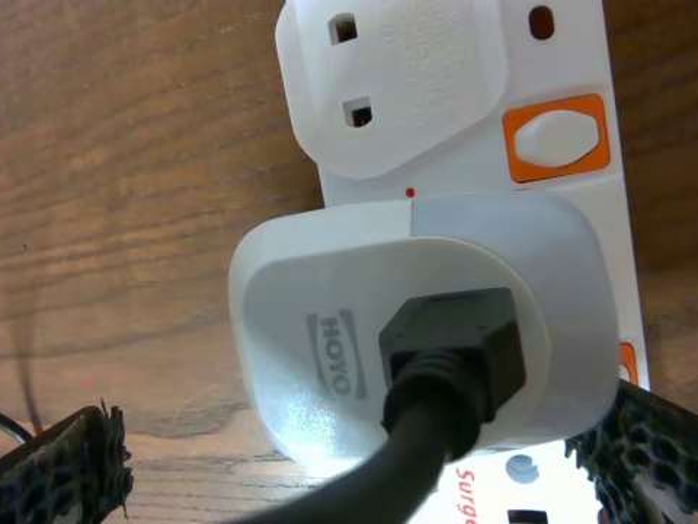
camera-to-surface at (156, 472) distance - 0.17 meters
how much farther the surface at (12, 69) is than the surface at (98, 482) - 0.07 meters
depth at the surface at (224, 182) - 0.15 meters
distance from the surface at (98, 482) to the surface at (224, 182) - 0.09 meters
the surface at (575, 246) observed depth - 0.07 meters
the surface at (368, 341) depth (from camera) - 0.08 meters
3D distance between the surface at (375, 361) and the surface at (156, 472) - 0.14 meters
